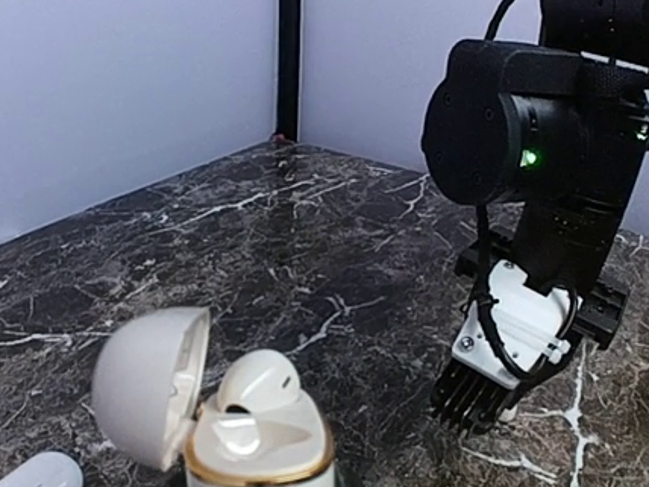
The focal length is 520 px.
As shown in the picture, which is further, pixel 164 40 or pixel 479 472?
pixel 164 40

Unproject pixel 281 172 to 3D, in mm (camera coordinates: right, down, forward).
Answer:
(-64, -107, 772)

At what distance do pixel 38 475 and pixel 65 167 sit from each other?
47.0 cm

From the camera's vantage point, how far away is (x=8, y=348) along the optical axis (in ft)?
1.219

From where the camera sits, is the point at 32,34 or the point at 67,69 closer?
the point at 32,34

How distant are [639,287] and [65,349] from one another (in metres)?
0.588

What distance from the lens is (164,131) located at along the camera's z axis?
0.747 meters

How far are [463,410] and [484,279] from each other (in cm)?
6.9

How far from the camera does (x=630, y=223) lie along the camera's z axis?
2.388 ft

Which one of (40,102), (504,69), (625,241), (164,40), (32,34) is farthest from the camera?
(164,40)

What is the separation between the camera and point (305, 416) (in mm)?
81

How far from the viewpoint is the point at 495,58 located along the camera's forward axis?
0.191m

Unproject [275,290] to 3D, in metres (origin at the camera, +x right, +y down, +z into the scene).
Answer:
(-0.046, 0.044, 0.490)

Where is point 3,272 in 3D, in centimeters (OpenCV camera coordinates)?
(-33.3, 3.4, 47.1)

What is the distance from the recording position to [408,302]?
1.591 ft

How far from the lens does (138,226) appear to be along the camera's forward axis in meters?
0.589

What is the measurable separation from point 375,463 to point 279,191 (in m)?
0.452

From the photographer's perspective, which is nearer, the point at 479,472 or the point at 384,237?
the point at 479,472

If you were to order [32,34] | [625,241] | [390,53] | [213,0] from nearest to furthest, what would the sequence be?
[32,34], [625,241], [213,0], [390,53]

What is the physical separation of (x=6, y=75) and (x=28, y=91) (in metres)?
0.037

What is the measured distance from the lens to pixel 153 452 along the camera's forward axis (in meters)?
0.064

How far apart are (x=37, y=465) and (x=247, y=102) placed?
2.466ft

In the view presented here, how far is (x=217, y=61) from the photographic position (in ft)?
2.629
